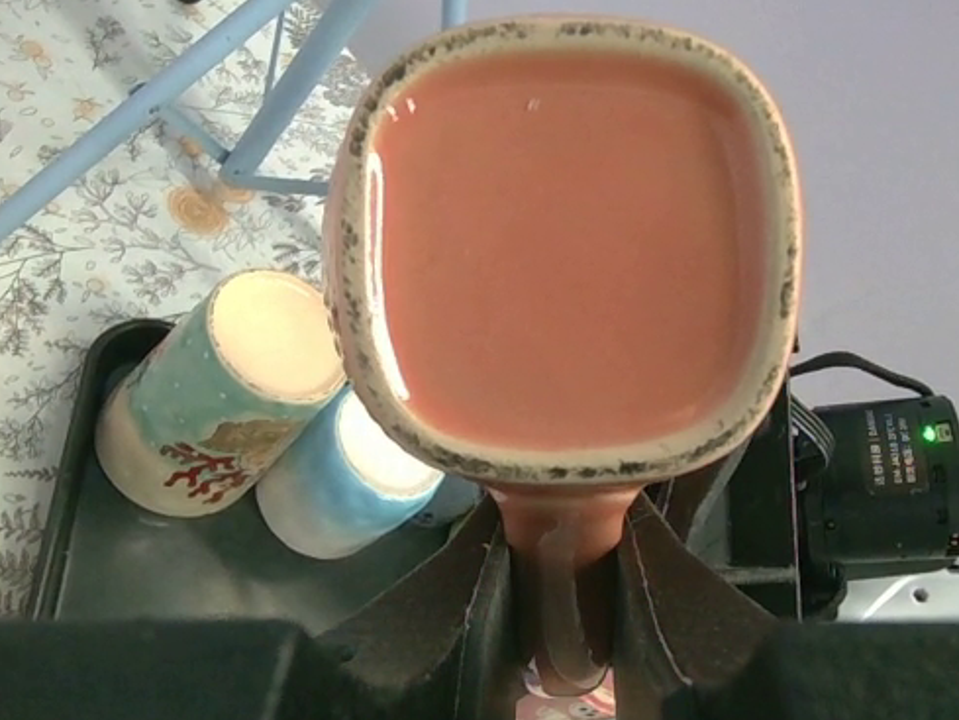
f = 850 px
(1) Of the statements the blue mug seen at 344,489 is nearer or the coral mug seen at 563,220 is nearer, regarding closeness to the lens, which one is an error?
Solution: The blue mug is nearer
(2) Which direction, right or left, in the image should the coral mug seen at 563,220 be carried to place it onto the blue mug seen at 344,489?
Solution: Left
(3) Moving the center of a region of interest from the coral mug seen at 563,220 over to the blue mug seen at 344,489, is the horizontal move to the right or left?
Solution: Left
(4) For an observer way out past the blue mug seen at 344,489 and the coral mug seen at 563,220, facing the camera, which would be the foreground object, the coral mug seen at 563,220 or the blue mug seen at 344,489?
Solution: The blue mug
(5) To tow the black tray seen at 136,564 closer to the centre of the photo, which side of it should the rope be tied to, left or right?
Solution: Right
